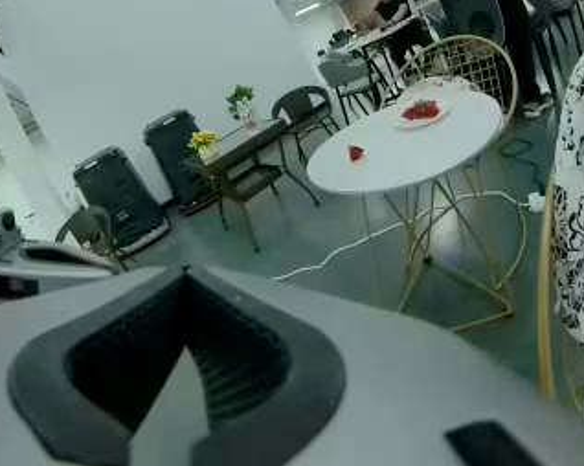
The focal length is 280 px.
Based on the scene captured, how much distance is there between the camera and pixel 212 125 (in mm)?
3184

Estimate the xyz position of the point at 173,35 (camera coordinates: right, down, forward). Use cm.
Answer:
(-136.9, -243.9, 263.1)

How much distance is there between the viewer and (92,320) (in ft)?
0.203

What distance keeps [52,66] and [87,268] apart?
3617 millimetres

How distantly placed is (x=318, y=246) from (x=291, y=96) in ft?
5.230

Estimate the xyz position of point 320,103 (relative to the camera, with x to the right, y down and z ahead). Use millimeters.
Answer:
(345, -1258, 2664)

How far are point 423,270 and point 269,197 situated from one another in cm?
159.3

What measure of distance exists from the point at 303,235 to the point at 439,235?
793 mm

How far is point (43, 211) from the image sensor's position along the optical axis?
2047 mm

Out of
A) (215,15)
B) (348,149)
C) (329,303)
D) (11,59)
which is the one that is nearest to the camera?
(329,303)

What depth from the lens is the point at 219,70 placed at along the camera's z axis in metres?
3.067

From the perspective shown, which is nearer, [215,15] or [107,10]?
[107,10]

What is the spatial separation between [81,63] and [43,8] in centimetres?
100.7

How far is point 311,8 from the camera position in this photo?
434.4cm

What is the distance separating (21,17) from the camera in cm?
152.9

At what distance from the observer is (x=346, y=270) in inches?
56.78

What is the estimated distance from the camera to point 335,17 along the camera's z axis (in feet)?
15.079

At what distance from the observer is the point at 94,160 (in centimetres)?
214.1

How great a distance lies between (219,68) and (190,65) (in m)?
0.407

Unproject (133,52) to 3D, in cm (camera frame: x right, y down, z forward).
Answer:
(-182.1, -211.4, 242.6)

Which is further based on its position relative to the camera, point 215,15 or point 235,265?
point 215,15

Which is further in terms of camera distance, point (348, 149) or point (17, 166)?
point (17, 166)

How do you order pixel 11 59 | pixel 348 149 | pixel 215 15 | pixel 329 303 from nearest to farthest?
pixel 329 303, pixel 348 149, pixel 11 59, pixel 215 15
